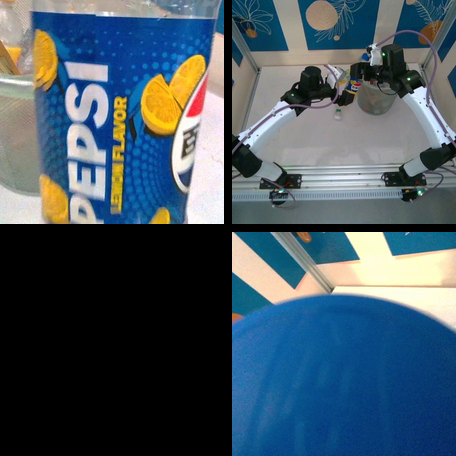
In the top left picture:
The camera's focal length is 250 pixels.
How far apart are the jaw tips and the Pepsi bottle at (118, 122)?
35 millimeters
